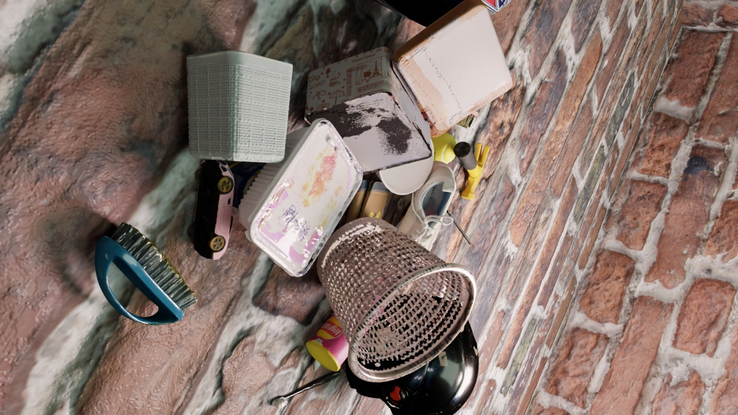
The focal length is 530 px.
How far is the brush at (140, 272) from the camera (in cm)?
58.0
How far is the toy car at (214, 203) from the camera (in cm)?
63.4
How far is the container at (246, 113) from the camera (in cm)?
58.8
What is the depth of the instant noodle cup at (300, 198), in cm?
66.4
